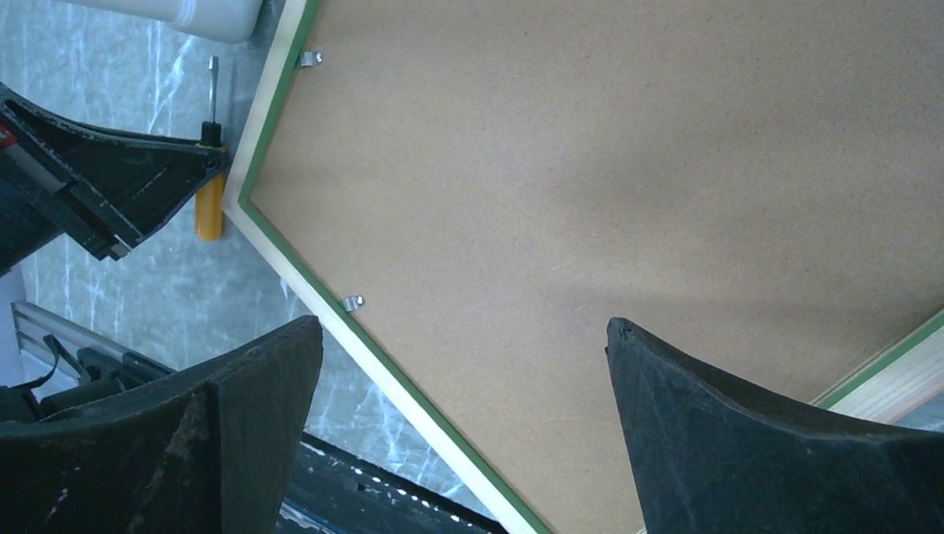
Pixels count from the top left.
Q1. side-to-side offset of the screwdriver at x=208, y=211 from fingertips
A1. Left by 7.5in.

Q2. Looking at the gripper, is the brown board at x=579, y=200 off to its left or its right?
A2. Right.

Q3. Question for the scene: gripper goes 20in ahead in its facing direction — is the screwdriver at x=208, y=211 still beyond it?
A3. No.

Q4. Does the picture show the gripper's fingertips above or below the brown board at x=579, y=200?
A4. Below.

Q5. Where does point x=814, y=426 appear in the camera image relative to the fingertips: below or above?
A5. Below.

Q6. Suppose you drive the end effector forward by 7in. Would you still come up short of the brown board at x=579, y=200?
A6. No.

